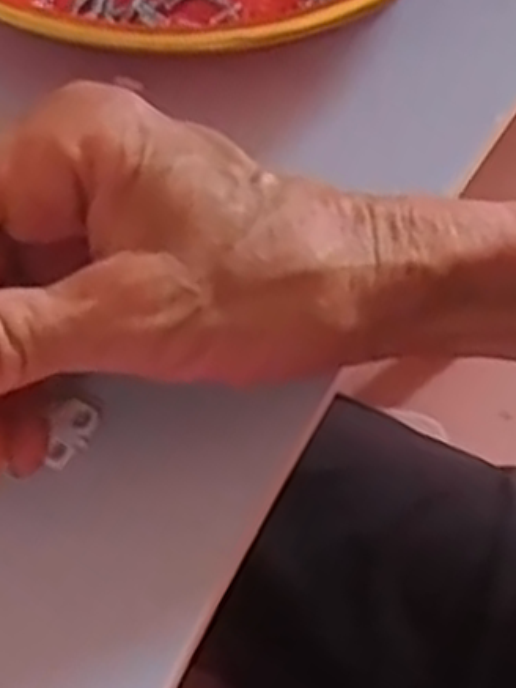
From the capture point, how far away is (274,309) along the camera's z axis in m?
0.241

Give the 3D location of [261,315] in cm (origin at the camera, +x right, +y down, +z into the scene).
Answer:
(0.1, -0.6, 24.1)

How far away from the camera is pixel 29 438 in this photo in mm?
272

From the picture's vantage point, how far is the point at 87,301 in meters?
0.238

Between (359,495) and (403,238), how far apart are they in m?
0.194

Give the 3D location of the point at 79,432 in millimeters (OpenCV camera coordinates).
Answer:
(-45, 22, 292)

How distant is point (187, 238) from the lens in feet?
0.790

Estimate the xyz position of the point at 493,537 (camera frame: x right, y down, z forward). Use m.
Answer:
(0.090, 0.074, 0.428)

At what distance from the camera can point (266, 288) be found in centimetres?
23.9

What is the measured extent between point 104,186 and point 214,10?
0.117m

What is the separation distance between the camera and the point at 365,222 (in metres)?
0.255

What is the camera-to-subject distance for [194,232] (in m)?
0.241

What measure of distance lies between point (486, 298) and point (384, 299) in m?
0.028

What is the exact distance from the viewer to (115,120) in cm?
24.7

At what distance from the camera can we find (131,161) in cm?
24.4
